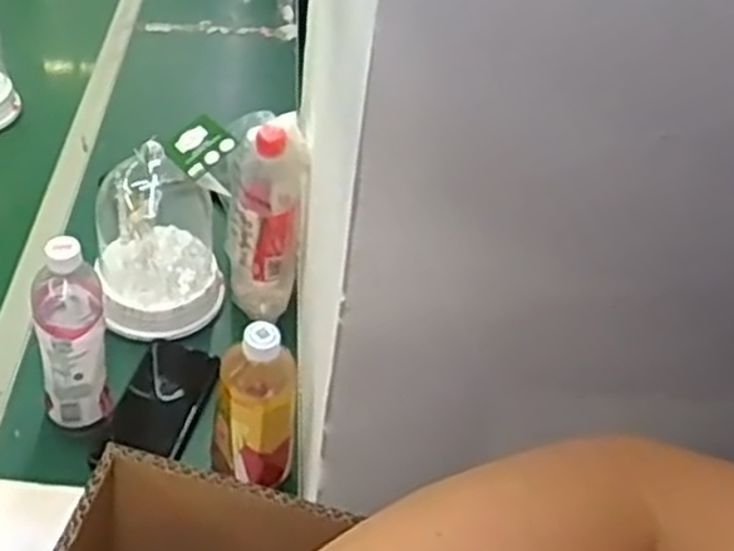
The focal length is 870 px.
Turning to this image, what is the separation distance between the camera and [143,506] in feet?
1.420

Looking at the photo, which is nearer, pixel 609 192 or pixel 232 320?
pixel 609 192

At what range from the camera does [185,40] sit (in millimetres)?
1453

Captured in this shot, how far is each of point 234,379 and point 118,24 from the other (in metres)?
0.966

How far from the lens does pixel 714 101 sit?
522 millimetres

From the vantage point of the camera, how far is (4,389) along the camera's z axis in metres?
0.859

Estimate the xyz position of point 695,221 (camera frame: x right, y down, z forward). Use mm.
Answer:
(185, -35, 552)

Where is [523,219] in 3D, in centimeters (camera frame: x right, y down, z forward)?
(9.3, -3.8, 56.9)

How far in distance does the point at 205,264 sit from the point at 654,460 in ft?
2.248

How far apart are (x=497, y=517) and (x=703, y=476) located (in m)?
0.082

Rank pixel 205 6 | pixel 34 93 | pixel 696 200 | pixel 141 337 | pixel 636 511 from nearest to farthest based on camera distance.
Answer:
1. pixel 636 511
2. pixel 696 200
3. pixel 141 337
4. pixel 34 93
5. pixel 205 6

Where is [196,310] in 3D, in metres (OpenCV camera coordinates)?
(-0.191, 0.038, 0.960)

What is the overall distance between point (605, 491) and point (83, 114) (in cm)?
105.3

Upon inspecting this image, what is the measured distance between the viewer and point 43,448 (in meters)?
0.837

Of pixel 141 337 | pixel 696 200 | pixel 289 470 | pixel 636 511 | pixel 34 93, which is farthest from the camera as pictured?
pixel 34 93

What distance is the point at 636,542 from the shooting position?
1.185ft

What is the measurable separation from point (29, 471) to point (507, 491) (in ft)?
1.943

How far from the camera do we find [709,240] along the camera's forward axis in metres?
0.556

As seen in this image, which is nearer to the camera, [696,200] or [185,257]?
[696,200]

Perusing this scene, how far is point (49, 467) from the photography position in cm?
83.0

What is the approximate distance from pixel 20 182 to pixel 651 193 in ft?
3.197

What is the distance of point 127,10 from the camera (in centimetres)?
150.7

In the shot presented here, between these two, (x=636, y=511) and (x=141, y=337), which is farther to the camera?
(x=141, y=337)
